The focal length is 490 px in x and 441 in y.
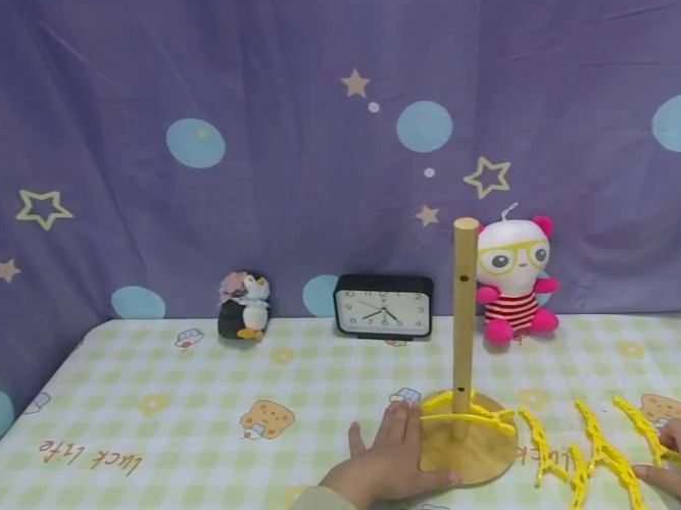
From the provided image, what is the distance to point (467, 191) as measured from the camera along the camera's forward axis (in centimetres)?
68.1

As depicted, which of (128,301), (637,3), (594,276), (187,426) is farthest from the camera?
(128,301)

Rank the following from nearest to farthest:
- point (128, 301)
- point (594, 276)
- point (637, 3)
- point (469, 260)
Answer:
point (469, 260)
point (637, 3)
point (594, 276)
point (128, 301)

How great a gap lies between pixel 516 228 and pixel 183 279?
0.518 meters

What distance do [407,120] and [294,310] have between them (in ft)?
1.240

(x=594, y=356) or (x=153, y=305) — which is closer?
(x=594, y=356)

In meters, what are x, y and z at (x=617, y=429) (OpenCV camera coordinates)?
(0.335, 0.235, 0.546)

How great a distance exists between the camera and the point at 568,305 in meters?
0.734

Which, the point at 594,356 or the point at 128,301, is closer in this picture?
the point at 594,356

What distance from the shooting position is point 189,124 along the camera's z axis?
2.180 feet

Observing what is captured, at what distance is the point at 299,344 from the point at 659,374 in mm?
514

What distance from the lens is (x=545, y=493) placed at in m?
0.497

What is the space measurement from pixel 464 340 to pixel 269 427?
309 millimetres

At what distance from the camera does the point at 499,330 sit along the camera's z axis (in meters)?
0.670

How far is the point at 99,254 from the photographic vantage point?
0.791 metres

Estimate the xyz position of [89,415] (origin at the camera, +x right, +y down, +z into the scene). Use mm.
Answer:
(-331, 238, 680)

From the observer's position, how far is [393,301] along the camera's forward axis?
0.707 metres

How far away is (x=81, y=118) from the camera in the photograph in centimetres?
66.7

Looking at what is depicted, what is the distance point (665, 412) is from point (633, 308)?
206 mm

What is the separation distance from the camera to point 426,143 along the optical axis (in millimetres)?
642

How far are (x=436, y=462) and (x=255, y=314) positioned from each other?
0.353m

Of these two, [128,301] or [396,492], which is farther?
[128,301]

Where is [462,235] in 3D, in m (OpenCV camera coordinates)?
(0.097, -0.017, 0.378)
